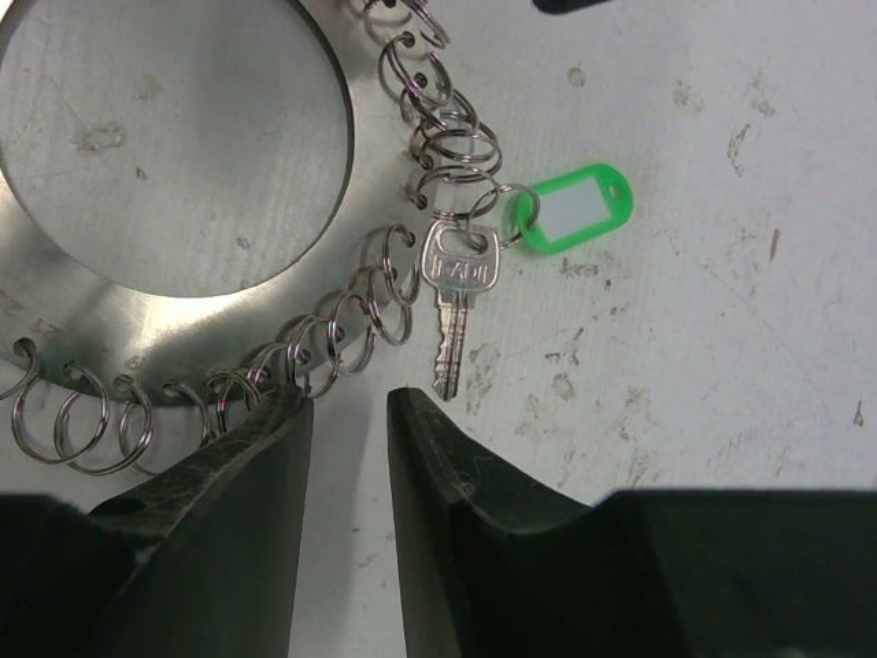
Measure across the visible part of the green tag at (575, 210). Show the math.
Real span ~ 2.2 cm
Opposite edges: (561, 176), (587, 240)
Span in the image = sqrt((587 - 561)**2 + (240 - 176)**2) = 69 px
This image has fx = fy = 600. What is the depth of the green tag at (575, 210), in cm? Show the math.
Distance from the camera = focal length * real span / span in the image = 600 * 2.2 / 69 = 19.1 cm
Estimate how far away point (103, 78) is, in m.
0.140
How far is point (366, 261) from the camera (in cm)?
16.6
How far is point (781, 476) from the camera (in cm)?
23.7
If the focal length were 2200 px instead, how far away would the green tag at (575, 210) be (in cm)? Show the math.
Distance from the camera = focal length * real span / span in the image = 2200 * 2.2 / 69 = 70.1 cm
